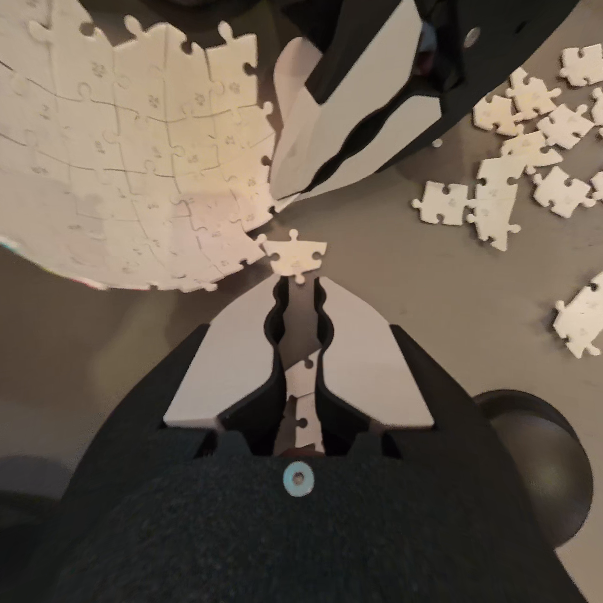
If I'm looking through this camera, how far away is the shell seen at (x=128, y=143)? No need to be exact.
approximately 5 in
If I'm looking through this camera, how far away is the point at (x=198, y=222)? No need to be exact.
approximately 6 in
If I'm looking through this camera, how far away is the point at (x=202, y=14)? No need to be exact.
approximately 7 in
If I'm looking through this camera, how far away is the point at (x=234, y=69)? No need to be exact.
approximately 5 in
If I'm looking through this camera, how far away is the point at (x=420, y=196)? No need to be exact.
approximately 7 in
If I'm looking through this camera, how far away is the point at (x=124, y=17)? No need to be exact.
approximately 7 in
